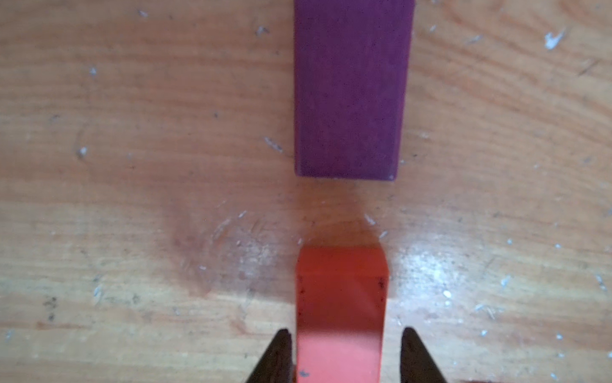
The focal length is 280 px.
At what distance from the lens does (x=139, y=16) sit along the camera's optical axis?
0.087 meters

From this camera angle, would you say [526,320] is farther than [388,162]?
Yes

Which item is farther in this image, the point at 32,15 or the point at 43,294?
the point at 43,294

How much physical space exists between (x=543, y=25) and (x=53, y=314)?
0.194 metres

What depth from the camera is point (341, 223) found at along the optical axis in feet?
0.326

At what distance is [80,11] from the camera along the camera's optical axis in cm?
8.8

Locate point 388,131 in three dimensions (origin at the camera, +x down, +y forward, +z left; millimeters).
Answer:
(-15, 73, -22)

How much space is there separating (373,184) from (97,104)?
8.9cm

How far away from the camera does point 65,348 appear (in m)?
0.131

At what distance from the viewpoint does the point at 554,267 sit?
9.4 cm

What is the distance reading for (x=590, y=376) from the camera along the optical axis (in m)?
0.108

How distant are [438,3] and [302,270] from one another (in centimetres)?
8.3

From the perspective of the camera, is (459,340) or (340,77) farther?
(459,340)

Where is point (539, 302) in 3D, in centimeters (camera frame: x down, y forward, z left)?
(4.0, 9.9, -9.0)

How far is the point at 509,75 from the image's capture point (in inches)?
3.04

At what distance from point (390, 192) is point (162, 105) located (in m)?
0.076

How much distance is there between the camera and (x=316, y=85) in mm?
72

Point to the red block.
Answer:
(337, 333)
